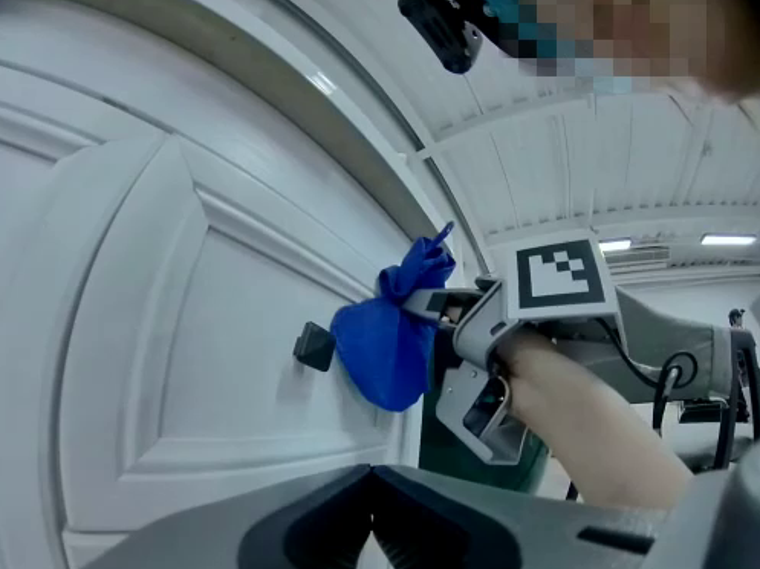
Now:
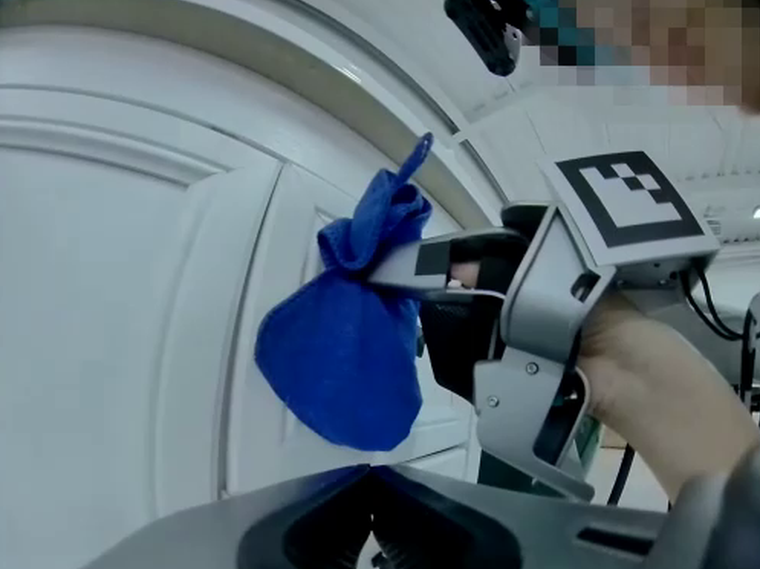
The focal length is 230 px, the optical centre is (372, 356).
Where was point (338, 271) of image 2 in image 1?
moved
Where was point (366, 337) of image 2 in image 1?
moved
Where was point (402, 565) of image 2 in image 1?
on the gripper
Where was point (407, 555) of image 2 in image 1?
on the gripper
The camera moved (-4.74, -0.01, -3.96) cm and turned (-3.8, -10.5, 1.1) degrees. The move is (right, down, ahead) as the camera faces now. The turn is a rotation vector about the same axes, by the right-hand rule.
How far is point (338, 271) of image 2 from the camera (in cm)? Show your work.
Same point in image 1: it moved, so can't triangulate
Depth by eye ≈ 14.5 cm
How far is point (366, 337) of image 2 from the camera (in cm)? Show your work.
Same point in image 1: it moved, so can't triangulate
Depth by eye ≈ 14.5 cm
